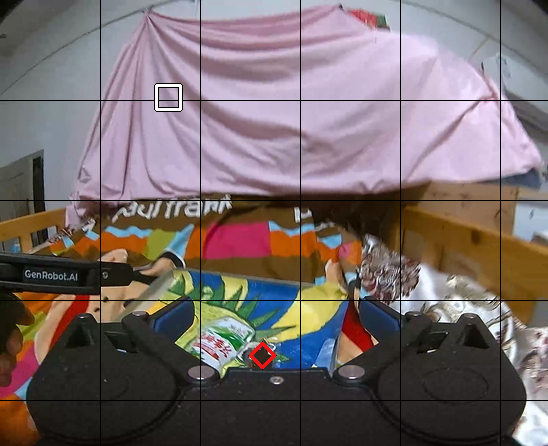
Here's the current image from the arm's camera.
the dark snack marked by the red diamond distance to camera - 0.326 meters.
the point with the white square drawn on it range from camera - 0.788 meters.
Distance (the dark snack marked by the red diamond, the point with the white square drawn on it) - 0.906 meters.
